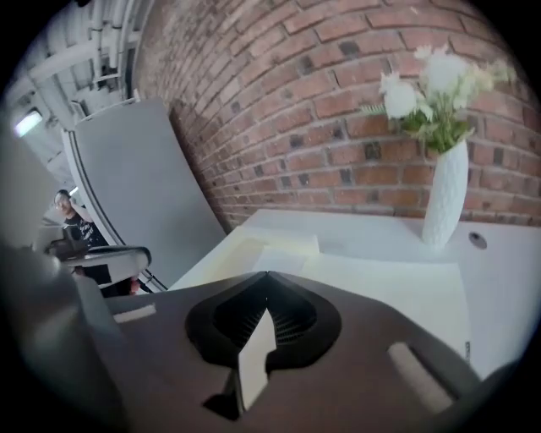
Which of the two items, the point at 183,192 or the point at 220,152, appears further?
the point at 183,192

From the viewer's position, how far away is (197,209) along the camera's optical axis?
0.68 metres

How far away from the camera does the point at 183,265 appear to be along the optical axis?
606 mm

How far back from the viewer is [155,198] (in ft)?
1.63

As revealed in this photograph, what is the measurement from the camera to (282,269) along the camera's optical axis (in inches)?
10.53

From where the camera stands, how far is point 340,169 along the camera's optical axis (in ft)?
0.99

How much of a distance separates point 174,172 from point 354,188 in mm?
785

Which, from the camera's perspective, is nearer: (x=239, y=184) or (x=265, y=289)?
(x=265, y=289)

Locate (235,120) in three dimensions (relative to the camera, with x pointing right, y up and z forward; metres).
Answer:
(-0.123, 0.323, 0.385)

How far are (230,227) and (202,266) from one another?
24.87 inches

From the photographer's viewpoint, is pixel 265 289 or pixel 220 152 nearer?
pixel 265 289

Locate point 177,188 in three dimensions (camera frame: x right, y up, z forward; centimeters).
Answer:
(-49.0, 12.6, 57.9)

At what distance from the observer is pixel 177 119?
21.92 inches

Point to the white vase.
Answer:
(444, 195)

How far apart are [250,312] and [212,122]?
2.035 feet

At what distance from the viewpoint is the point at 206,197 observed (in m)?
0.86

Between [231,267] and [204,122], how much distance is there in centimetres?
60.1

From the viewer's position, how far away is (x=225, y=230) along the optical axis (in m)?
1.00
